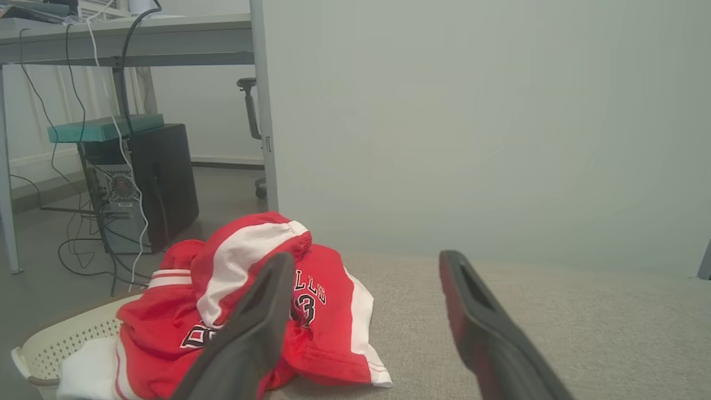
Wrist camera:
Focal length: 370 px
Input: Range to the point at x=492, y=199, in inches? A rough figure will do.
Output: 31
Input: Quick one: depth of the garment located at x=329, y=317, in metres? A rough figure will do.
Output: 0.31
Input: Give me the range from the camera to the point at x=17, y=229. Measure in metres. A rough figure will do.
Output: 1.90
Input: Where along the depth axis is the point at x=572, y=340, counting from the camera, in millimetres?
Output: 330
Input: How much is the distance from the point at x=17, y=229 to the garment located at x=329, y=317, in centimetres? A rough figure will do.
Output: 235
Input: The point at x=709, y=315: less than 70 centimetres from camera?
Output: yes
